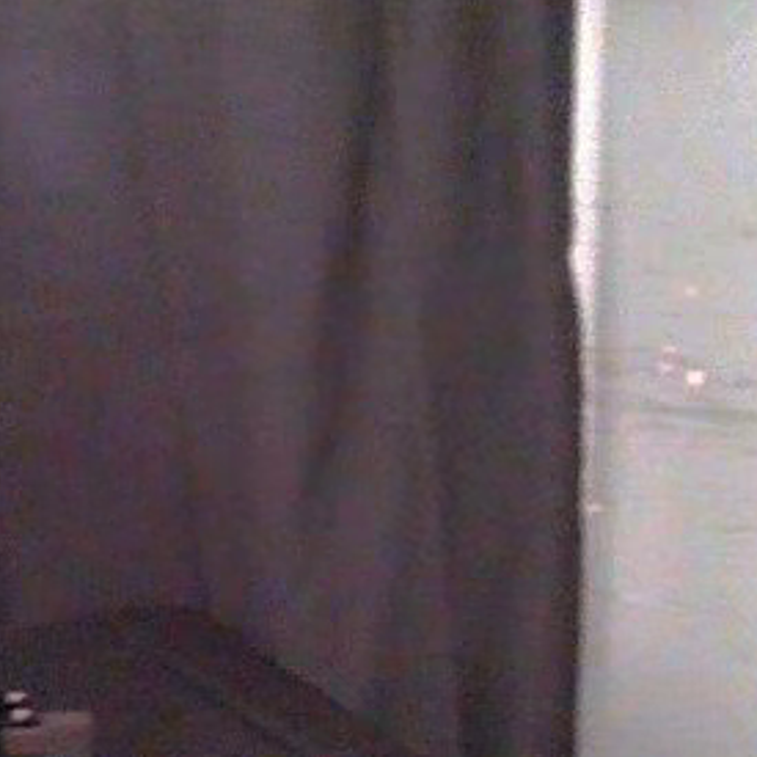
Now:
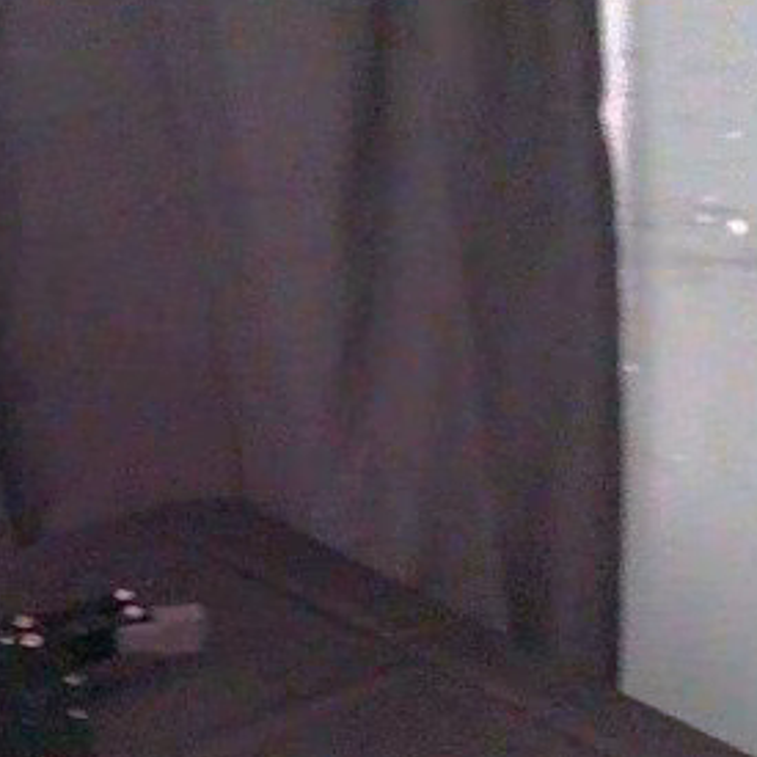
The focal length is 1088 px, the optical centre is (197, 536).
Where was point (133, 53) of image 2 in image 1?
[119, 176]
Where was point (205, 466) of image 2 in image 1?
[167, 575]
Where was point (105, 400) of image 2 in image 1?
[71, 503]
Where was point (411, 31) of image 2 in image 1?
[389, 173]
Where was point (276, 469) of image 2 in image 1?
[238, 583]
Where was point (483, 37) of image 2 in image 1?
[457, 182]
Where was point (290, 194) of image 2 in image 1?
[264, 317]
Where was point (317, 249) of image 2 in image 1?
[289, 371]
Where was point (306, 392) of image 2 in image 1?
[272, 509]
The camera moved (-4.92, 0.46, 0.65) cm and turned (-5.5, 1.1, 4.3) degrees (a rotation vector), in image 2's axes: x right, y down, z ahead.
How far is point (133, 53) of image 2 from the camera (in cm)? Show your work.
Match in image 1: (119, 176)
Lens distortion: small
Without the rotation = (119, 176) rotated by (5.5, -1.1, -4.3) degrees = (63, 63)
Shift in x = 63 - 133 = -70 px
Pixels from centre = 63 - 197 = -134 px
Depth = (focal length × move right - pixels from centre × move ahead) / shift = (1088 × (-4.92) - (-134) × 0.65) / (-70) = (-5352.96 - (-87.1)) / (-70) = -5265.86 / (-70) = 75.2 cm
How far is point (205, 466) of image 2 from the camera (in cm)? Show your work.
Match in image 1: (167, 575)
Lens distortion: small
Without the rotation = (167, 575) rotated by (5.5, -1.1, -4.3) degrees = (145, 473)
Shift in x = 145 - 205 = -60 px
Pixels from centre = 145 - 197 = -52 px
Depth = (focal length × move right - pixels from centre × move ahead) / shift = (1088 × (-4.92) - (-52) × 0.65) / (-60) = (-5352.96 - (-33.8)) / (-60) = -5319.16 / (-60) = 88.7 cm
